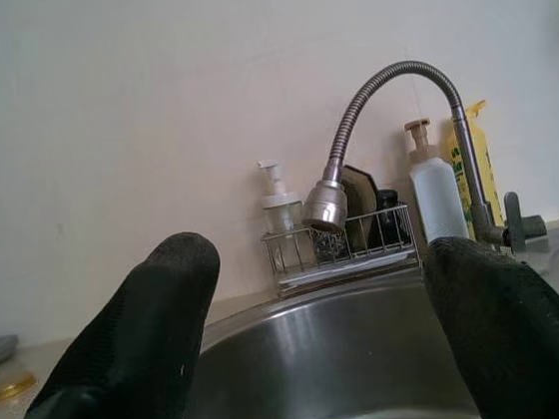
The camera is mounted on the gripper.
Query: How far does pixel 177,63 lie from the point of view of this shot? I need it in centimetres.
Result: 61.6 centimetres
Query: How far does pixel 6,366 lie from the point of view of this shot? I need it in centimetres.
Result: 58.1 centimetres
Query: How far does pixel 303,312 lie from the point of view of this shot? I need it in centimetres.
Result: 51.2 centimetres
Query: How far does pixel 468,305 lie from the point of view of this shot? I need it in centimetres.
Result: 7.9 centimetres
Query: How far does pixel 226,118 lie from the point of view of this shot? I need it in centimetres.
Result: 61.4 centimetres
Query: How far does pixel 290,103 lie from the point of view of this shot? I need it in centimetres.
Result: 60.6 centimetres
